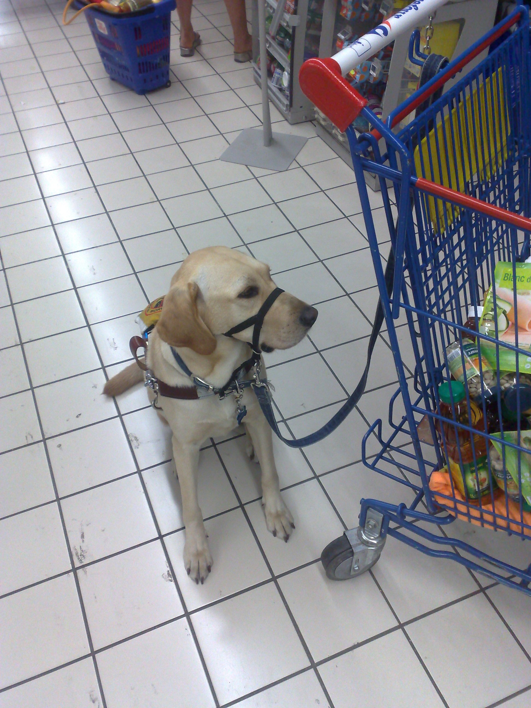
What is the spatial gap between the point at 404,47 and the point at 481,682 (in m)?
2.40

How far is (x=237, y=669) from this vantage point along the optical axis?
129 cm

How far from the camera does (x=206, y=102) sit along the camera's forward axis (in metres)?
3.29

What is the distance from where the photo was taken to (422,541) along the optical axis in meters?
1.51

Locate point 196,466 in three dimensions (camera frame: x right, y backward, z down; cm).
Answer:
(-21, -149, 34)

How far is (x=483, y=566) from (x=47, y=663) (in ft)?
3.98

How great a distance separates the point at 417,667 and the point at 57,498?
1174mm

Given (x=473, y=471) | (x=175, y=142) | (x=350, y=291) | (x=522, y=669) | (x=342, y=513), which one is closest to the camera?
(x=473, y=471)

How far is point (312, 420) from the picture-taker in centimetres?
180

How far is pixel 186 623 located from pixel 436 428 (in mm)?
866

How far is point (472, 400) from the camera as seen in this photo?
1.01 meters

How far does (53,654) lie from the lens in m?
1.33

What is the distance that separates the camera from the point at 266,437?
1.49 meters

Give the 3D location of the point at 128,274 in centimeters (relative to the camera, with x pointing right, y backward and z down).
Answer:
(-63, -230, -37)

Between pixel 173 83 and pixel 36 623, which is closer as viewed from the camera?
pixel 36 623

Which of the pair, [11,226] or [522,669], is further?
[11,226]

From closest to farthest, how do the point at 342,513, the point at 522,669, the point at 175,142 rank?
the point at 522,669 < the point at 342,513 < the point at 175,142

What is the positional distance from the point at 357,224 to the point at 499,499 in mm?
1718

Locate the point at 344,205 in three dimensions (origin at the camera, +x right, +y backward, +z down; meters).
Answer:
(0.41, -2.58, -0.77)

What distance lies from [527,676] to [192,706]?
2.77ft

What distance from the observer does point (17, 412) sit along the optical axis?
72.8 inches

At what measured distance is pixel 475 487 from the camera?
1.03 m
